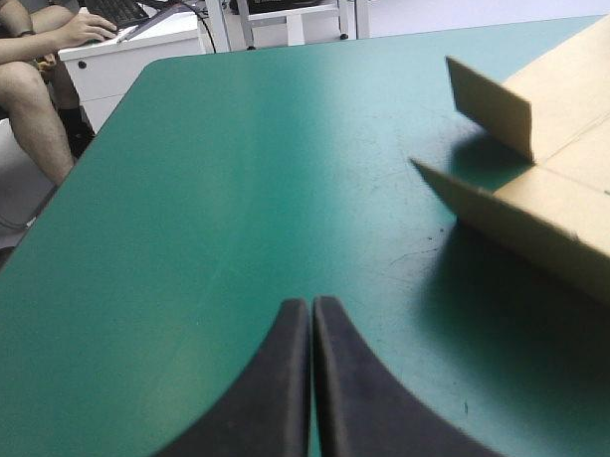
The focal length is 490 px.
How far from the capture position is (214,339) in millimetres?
327

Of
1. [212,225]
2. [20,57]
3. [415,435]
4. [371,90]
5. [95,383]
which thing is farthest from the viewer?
[20,57]

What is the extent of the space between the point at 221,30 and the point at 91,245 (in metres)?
1.06

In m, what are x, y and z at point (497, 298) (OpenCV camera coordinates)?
(0.127, 0.046, 0.330)

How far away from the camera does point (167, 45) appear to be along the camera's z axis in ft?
4.67

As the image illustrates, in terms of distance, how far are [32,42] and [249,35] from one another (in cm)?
58.5

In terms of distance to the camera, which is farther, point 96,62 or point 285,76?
point 96,62

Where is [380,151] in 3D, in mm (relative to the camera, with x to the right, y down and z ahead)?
(74, -76, 479)

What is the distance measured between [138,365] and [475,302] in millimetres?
221

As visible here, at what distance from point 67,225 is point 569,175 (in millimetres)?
432

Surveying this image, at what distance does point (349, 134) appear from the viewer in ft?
1.67

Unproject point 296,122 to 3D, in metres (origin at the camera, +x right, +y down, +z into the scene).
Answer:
(-0.010, -0.118, 0.539)

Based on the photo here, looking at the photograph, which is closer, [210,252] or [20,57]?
[210,252]

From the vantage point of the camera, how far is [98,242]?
414 millimetres

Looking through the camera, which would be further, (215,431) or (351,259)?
(351,259)

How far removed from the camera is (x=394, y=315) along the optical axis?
0.33 m

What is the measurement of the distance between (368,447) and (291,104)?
541 mm

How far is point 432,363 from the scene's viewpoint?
29.8 centimetres

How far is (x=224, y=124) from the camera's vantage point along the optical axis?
0.55 m

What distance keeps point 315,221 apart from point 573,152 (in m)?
0.23

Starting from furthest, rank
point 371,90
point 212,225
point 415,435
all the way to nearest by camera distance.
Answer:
point 371,90, point 212,225, point 415,435

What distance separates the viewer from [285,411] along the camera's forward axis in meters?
0.07

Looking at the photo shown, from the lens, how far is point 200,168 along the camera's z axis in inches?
19.19
